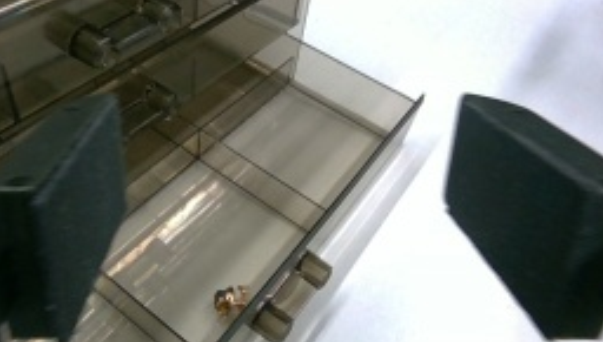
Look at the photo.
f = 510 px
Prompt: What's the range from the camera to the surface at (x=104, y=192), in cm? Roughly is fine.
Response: 9 cm.

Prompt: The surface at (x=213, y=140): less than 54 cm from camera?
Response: Yes.

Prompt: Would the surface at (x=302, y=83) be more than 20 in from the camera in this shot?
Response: No.

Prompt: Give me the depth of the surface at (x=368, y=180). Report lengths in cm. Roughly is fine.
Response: 23 cm.

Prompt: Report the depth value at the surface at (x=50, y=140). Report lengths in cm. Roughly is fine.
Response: 8 cm.

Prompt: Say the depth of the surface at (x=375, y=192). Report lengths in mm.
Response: 237 mm.

